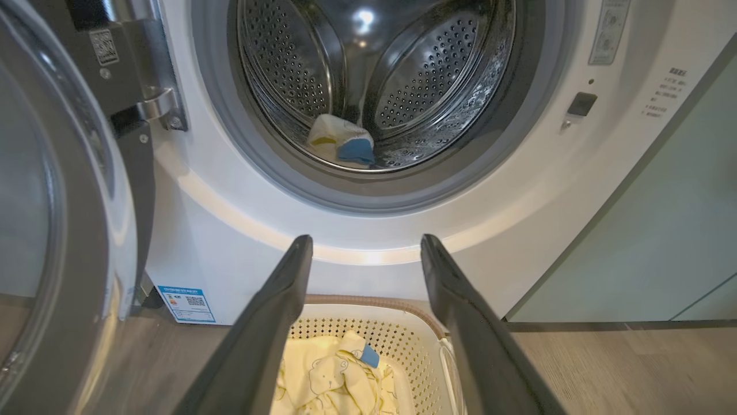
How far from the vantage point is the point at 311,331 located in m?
0.471

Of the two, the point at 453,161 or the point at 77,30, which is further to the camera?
the point at 453,161

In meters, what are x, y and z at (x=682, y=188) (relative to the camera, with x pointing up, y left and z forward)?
(0.016, -0.400, 0.339)

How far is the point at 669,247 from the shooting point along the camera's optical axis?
418mm

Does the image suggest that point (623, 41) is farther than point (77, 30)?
Yes

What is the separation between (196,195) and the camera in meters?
0.320

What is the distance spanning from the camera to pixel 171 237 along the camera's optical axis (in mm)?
357

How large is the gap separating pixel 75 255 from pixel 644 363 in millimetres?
989

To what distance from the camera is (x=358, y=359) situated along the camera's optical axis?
44.2 centimetres

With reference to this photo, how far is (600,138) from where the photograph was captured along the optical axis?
0.292 metres

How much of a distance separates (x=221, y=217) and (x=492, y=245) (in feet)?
1.162

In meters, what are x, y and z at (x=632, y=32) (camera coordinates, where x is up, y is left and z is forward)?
(0.150, -0.234, 0.235)

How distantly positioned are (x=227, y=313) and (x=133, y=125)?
362 mm

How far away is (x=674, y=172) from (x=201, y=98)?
535mm

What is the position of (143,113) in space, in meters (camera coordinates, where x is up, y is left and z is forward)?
(0.074, 0.191, 0.230)

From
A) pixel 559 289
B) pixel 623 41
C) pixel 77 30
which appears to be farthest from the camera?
pixel 559 289

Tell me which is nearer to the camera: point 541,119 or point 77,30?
point 77,30

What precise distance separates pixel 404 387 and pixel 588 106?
0.498 metres

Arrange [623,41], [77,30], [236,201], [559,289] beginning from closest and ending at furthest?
[77,30] → [623,41] → [236,201] → [559,289]

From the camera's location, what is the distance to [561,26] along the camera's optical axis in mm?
232

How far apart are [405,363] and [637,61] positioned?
52.1cm

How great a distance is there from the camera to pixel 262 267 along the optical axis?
39.7cm

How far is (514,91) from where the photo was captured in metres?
0.297
